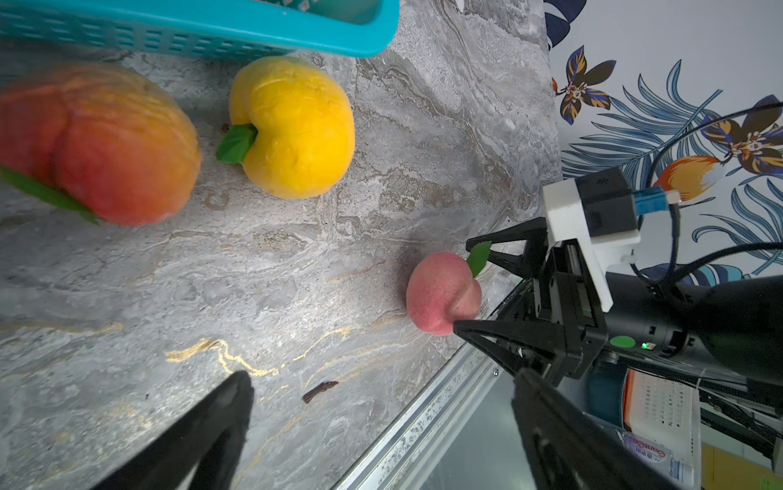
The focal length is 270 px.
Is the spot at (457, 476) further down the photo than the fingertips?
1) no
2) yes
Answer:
2
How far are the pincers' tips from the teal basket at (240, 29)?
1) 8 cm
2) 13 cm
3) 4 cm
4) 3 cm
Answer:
2
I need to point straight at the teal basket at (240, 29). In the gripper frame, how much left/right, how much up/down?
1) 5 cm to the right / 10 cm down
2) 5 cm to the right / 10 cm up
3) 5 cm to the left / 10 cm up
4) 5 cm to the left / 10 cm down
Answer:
3
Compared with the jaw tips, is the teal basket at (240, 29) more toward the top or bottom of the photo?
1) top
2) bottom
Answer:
1
